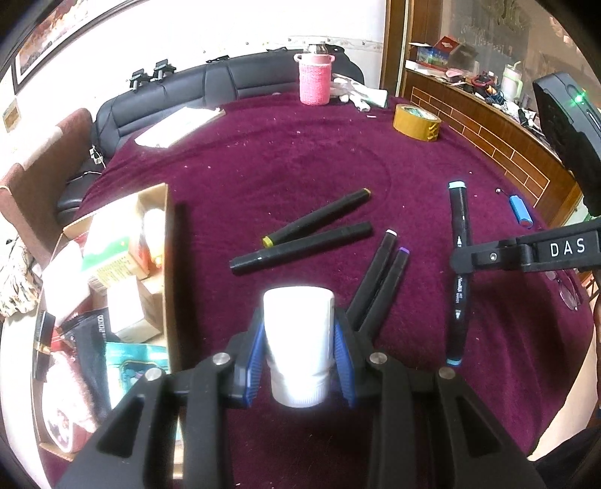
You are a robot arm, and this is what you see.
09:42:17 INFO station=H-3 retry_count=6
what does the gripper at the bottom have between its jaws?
it has a white plastic bottle between its jaws.
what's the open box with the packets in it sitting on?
it's sitting on the table with the maroon cloth.
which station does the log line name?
the log line names station H-3.
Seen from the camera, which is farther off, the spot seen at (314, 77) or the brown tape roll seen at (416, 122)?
The spot seen at (314, 77)
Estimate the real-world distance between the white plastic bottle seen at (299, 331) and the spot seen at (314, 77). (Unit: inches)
22.8in
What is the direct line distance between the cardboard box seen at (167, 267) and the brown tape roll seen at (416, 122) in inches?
19.6in
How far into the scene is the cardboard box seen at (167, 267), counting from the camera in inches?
7.1in
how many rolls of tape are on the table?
just one
